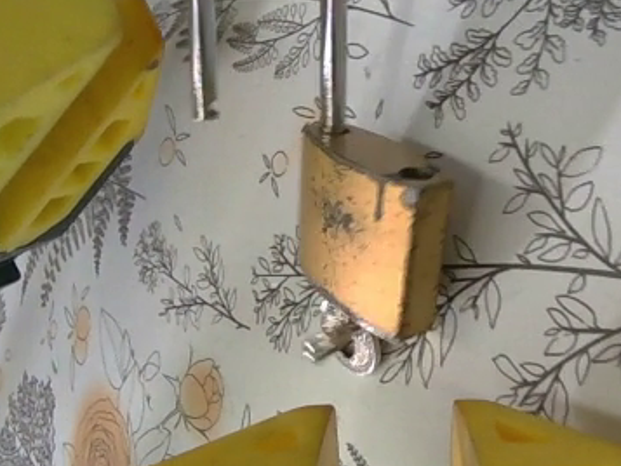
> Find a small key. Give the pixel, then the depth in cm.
[345, 345], 12.6 centimeters
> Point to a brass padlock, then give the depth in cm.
[371, 228], 10.1 centimeters
